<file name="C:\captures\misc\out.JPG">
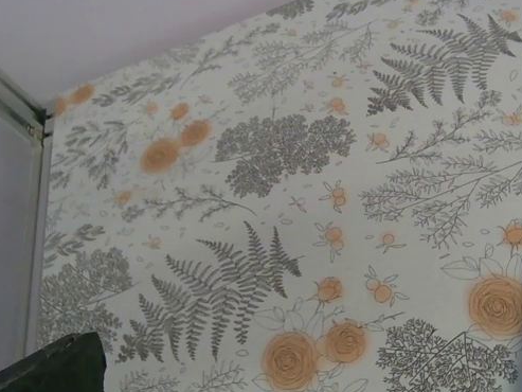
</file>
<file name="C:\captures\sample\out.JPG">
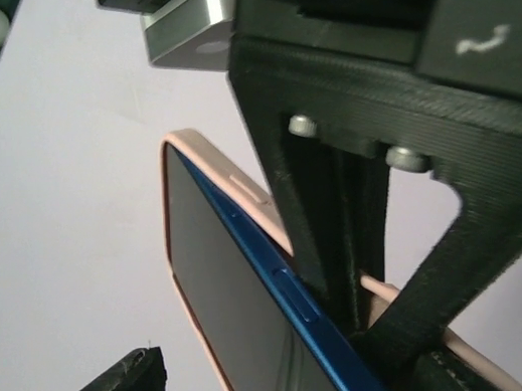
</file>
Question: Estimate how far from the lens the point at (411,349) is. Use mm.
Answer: 83 mm

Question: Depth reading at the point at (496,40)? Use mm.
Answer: 42 mm

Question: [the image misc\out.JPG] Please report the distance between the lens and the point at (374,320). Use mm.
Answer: 311 mm

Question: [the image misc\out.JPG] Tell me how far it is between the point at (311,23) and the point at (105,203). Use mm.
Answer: 278 mm

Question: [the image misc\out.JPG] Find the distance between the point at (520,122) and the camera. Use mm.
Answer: 347 mm

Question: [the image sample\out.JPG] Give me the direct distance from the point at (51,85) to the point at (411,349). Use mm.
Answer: 589 mm

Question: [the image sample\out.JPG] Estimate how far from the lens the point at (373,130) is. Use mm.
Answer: 66 mm

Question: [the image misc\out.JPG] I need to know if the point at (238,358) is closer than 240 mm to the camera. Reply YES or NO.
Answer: NO

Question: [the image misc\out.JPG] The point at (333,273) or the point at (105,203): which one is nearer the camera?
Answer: The point at (333,273)

